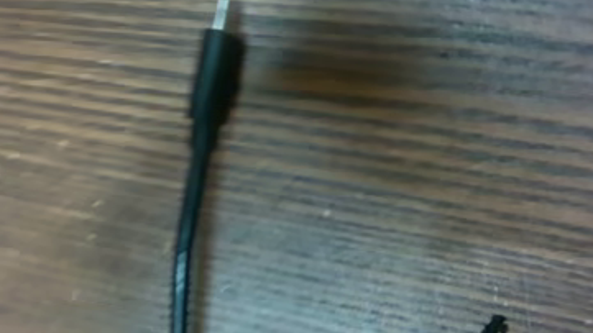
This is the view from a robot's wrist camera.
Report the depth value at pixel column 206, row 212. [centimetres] 13.5
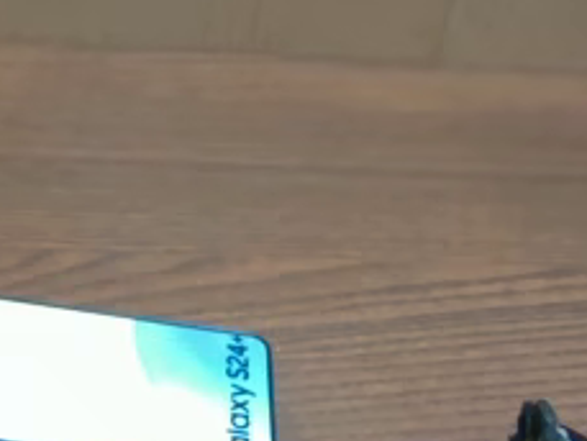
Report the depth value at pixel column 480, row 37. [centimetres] 67.8
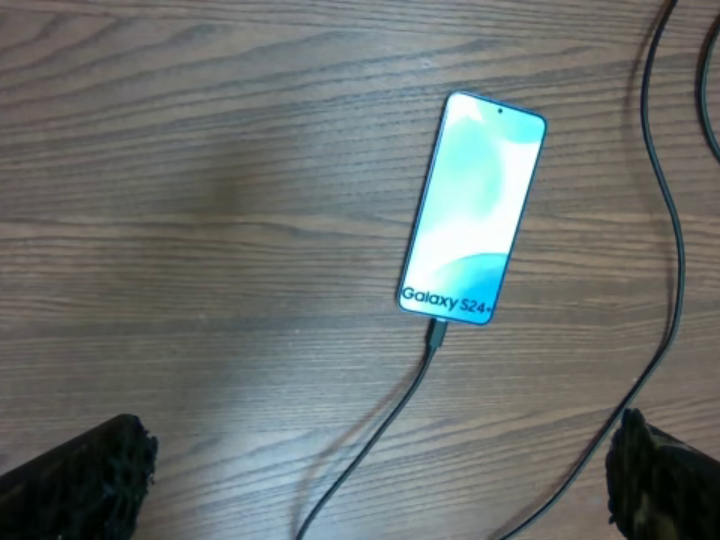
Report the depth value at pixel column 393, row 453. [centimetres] 39.0
